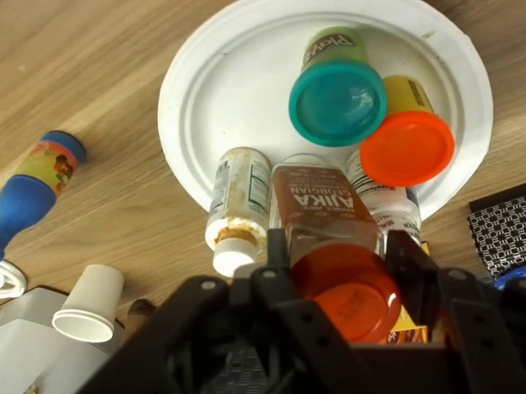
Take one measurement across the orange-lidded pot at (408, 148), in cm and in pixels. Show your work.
True size ≈ 5.7 cm
Opposite edges: (394, 186), (426, 94)
Apparent size = √((426 − 394)² + (186 − 94)²) = 97 px
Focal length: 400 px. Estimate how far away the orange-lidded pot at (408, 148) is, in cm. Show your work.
Distance from the camera = focal length × true size ÷ apparent size = 400 × 5.7 ÷ 97 = 23.5 cm
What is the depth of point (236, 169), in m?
0.285
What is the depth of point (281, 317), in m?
0.096
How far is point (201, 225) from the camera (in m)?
0.380
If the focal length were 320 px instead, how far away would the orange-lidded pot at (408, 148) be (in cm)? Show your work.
Distance from the camera = focal length × true size ÷ apparent size = 320 × 5.7 ÷ 97 = 18.8 cm
